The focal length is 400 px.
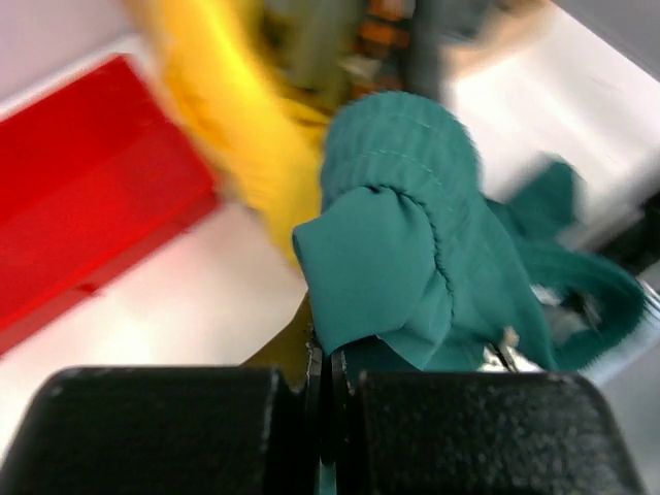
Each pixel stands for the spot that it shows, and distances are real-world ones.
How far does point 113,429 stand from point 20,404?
1.999ft

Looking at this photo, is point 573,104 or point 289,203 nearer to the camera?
point 289,203

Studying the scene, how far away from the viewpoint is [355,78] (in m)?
0.375

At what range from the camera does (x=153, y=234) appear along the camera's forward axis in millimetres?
506

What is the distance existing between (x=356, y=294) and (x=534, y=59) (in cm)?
68.5

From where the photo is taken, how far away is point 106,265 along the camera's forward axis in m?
0.491

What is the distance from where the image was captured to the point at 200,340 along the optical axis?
507 millimetres

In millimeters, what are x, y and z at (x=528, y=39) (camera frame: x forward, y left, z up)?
(647, -319, 338)

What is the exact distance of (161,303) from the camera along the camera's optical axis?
52.9cm

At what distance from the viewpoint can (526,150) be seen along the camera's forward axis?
0.578 m

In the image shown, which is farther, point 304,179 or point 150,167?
point 150,167

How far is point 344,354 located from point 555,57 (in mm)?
725

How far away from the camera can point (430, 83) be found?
0.341 m

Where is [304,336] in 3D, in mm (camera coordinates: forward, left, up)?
(98, 7, -21)

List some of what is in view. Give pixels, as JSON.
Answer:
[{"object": "teal shorts", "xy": [407, 237]}]

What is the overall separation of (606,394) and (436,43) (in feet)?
1.406

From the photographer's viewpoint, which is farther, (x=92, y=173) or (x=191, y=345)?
(x=92, y=173)

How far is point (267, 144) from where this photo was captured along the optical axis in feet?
0.969
